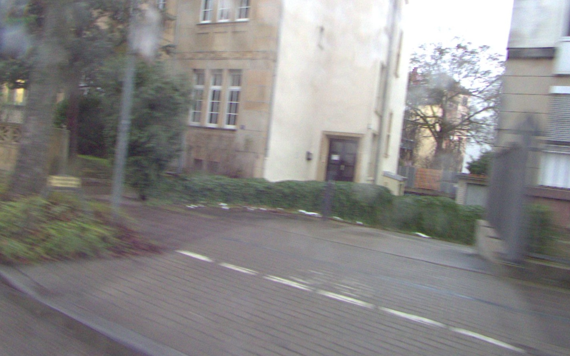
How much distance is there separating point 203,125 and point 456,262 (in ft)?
36.2

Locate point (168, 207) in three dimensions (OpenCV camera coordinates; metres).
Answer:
(-2.58, 0.62, 8.50)

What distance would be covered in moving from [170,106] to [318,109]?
12112mm

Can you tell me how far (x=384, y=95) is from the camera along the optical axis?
20987 millimetres

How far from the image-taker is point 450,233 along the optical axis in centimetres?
1748

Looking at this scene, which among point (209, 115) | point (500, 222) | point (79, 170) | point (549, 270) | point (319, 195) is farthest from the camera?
point (209, 115)

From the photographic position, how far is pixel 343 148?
19.7 m

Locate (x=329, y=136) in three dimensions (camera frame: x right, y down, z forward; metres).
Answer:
(2.22, -2.01, 19.73)

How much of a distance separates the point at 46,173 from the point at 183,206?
3671 mm

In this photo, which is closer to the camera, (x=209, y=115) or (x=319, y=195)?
(x=319, y=195)

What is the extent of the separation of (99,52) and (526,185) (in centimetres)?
1070

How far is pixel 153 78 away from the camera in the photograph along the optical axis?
8202mm

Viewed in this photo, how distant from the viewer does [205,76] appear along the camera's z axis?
18.4 m

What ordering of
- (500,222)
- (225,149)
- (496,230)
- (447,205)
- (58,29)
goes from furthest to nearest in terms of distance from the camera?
(447,205) → (225,149) → (496,230) → (500,222) → (58,29)

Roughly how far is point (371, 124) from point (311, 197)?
26.1 ft

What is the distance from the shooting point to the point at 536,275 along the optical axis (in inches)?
237

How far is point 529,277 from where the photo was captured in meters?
6.06

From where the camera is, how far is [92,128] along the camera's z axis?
1453cm

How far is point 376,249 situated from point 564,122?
24.9 ft

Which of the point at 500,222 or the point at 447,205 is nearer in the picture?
the point at 500,222

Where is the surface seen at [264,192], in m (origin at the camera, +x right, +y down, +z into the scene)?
(-0.58, 0.40, 11.00)

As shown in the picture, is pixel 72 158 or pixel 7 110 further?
pixel 7 110

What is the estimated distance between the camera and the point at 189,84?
30.0 ft
